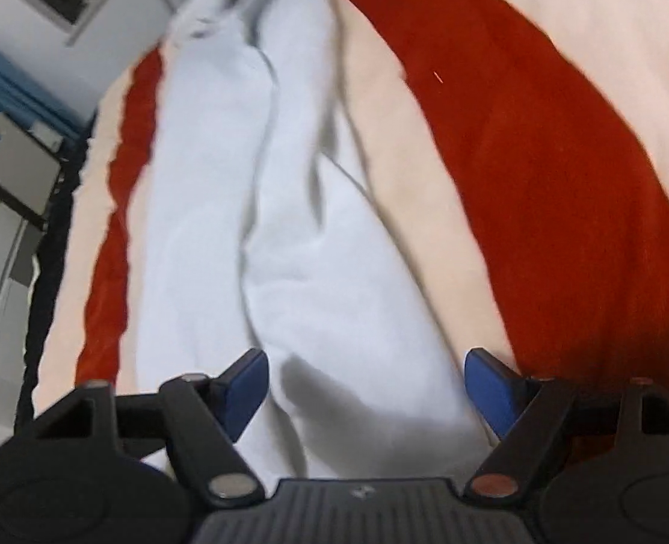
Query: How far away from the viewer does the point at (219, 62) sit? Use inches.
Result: 16.4
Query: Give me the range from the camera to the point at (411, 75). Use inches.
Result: 9.7
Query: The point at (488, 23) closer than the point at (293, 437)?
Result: No
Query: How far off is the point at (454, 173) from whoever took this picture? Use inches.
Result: 7.9
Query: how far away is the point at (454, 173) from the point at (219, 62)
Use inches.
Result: 12.9
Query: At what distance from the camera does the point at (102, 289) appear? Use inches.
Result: 16.1
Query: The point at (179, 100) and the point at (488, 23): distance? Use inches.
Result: 13.8
